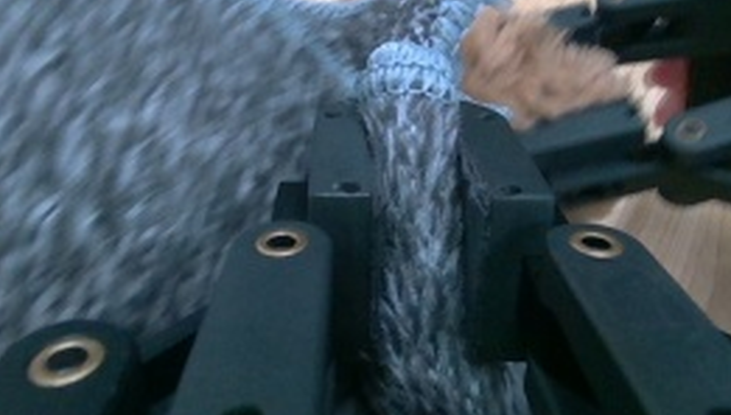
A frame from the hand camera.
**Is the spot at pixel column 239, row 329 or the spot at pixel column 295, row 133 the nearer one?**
spot at pixel column 239, row 329

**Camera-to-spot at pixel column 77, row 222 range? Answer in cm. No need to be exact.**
10

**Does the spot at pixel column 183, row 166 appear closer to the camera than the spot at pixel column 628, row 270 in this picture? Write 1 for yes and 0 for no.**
0

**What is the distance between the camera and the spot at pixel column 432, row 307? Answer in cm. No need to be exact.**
9

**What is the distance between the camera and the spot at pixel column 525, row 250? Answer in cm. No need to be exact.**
8

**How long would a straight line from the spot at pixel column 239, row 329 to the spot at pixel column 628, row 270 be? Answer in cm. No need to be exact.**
4

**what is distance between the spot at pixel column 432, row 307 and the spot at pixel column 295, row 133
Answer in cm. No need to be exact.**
5

